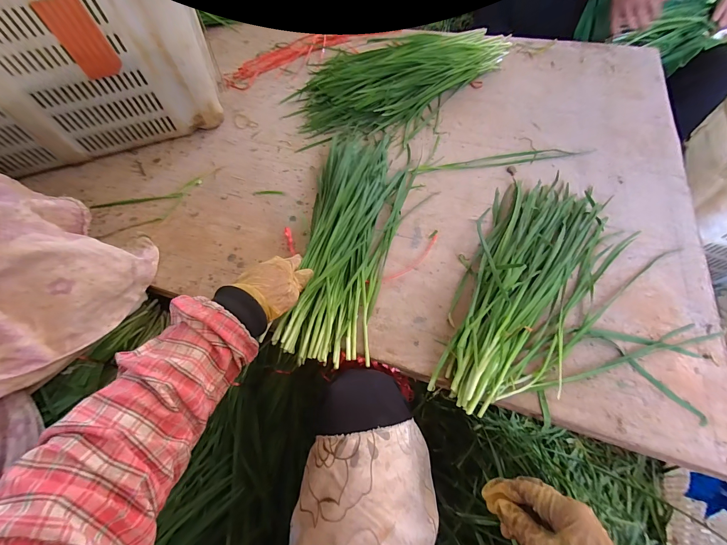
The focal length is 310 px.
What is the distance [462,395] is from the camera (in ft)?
1.153

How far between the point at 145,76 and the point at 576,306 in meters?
0.785

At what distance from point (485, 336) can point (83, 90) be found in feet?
2.433

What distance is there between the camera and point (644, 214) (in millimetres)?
498

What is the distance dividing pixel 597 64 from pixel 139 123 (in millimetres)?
995

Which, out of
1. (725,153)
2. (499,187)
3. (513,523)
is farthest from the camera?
(725,153)

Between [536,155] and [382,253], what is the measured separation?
1.197 feet

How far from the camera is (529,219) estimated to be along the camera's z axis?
48.2cm

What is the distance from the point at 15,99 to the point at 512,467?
989 millimetres

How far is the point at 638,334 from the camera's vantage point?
40.4 cm

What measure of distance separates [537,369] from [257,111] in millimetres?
733

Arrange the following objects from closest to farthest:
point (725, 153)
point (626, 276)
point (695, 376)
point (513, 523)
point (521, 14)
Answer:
point (513, 523), point (695, 376), point (626, 276), point (725, 153), point (521, 14)

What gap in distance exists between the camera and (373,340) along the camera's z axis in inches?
16.39

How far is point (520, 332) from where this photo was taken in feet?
1.261

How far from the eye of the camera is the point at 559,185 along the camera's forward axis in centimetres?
54.0

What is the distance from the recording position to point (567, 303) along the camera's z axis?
1.389 feet

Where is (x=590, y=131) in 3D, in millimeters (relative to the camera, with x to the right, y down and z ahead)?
(445, -277, 606)

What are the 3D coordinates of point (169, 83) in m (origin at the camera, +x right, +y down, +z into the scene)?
(-0.352, -0.344, 0.562)

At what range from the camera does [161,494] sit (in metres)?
0.245

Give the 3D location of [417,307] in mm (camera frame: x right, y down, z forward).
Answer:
(76, 50, 438)

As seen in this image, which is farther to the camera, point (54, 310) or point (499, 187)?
point (499, 187)

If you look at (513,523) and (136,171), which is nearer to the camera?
(513,523)

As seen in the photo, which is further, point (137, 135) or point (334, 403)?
point (137, 135)
